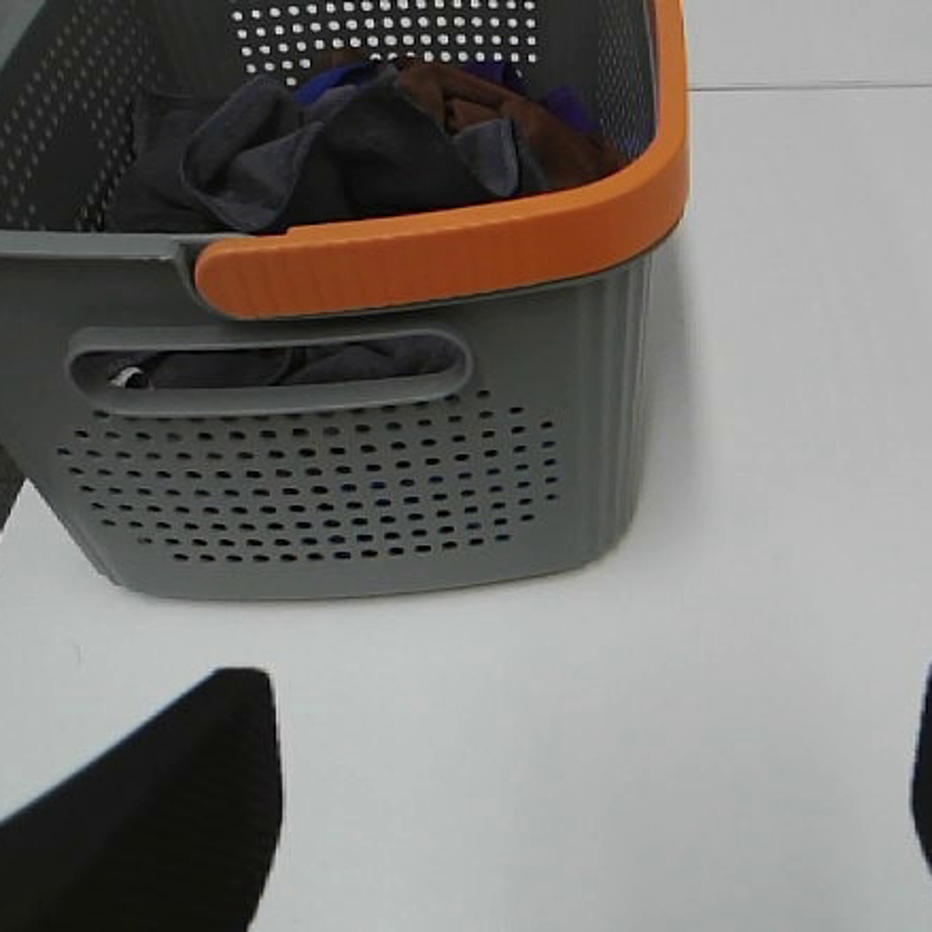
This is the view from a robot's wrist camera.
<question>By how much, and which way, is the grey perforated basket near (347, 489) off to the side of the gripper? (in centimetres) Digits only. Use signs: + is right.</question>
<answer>-8.4</answer>
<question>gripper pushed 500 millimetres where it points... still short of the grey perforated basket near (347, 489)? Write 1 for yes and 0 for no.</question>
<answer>0</answer>
